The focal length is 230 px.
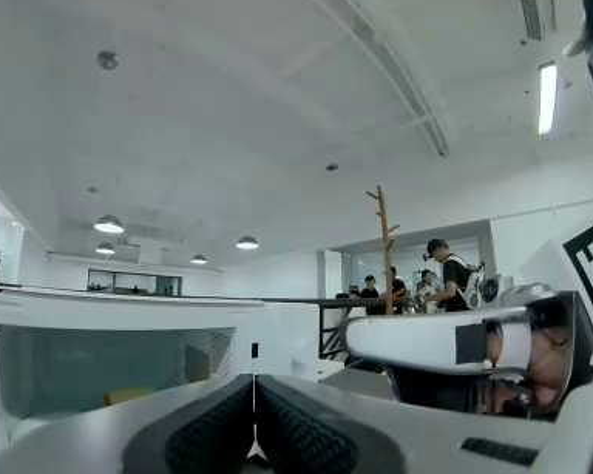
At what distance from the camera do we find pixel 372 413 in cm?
6.4

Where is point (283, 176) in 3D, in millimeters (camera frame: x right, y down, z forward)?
(-240, -1190, 4592)

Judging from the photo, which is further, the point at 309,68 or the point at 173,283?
the point at 173,283

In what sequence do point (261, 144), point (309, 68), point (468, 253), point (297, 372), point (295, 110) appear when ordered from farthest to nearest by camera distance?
point (468, 253)
point (261, 144)
point (295, 110)
point (309, 68)
point (297, 372)

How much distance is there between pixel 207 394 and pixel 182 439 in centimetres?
2.5

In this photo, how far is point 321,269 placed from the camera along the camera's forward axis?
537.4 centimetres

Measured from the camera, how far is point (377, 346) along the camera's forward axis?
0.350 feet

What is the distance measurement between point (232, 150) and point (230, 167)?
0.451m

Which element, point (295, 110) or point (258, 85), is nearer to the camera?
point (258, 85)

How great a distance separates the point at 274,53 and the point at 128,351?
9.893ft

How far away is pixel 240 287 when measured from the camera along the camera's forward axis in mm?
5963

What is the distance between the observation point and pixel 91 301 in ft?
0.536

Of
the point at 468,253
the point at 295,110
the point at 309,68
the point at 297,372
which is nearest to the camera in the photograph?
the point at 297,372

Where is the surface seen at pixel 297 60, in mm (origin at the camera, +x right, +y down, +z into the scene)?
(80, -2040, 2442)

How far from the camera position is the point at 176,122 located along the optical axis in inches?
116.23

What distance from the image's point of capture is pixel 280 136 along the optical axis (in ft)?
11.877

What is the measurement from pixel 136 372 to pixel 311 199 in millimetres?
5186

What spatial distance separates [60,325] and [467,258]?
18.276ft

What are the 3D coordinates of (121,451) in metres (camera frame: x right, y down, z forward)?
(-0.042, 0.055, 0.034)

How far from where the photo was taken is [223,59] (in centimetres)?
227.0

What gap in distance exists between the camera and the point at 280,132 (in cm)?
352.5

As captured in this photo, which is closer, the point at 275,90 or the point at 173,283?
the point at 275,90

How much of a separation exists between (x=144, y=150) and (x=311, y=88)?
8.892ft
